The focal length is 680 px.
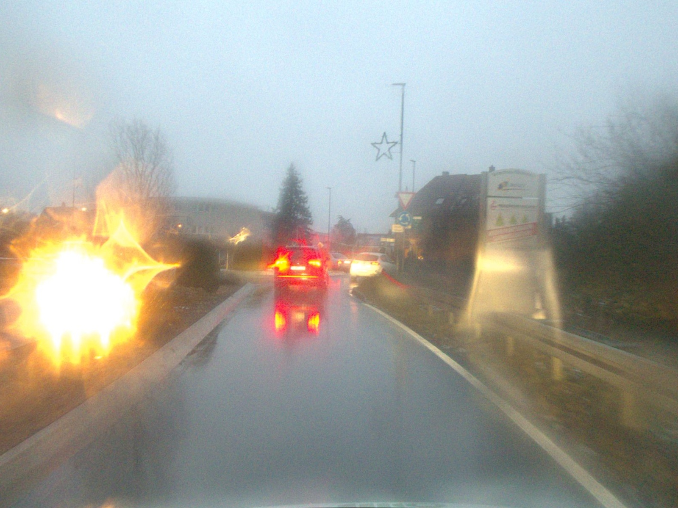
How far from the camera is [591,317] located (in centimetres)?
1079

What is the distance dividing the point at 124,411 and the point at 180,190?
5.51 metres

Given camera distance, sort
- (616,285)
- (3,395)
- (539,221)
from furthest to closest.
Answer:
(539,221) > (616,285) > (3,395)

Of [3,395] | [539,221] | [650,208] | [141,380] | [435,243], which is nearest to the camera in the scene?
[3,395]

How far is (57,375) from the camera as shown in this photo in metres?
7.17

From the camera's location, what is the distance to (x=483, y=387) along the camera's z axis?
769 cm

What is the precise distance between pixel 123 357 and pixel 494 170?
24.5 ft

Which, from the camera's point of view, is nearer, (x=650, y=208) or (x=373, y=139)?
(x=650, y=208)

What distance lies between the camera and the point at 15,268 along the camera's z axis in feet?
80.8

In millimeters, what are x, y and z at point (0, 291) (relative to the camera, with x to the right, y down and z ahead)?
(-9974, 1039, 20415)

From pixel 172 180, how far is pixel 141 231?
38.0 inches

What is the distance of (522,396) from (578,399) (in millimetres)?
581

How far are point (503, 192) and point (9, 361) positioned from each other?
28.4 ft

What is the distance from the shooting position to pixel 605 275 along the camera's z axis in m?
10.8

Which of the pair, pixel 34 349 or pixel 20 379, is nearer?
pixel 20 379

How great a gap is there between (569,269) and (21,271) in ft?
67.1

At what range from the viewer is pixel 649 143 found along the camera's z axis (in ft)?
52.1

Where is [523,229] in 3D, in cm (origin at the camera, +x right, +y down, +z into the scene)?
(345, -45, 1274)

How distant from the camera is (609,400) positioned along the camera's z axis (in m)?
7.34

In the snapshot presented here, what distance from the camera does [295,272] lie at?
24.4 m

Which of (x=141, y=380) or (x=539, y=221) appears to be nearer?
(x=141, y=380)

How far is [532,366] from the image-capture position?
9.02 m

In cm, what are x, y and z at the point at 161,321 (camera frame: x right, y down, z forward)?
(-323, 117, 1252)
